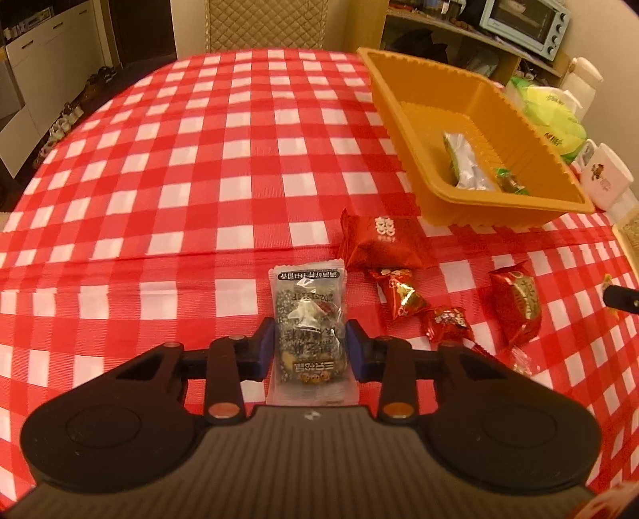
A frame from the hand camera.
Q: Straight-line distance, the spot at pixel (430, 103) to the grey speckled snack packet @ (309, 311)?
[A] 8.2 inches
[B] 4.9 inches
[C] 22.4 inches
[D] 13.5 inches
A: [D] 13.5 inches
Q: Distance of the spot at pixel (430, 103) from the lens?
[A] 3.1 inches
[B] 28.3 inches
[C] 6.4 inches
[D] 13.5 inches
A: [D] 13.5 inches
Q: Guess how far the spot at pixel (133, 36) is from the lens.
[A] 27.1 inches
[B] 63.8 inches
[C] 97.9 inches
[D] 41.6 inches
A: [B] 63.8 inches
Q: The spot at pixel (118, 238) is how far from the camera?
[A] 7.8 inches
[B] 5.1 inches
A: [A] 7.8 inches
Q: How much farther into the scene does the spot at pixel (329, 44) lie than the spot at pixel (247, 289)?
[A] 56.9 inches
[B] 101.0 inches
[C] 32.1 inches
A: [C] 32.1 inches
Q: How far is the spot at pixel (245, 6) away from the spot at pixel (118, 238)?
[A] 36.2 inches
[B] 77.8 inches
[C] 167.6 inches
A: [A] 36.2 inches
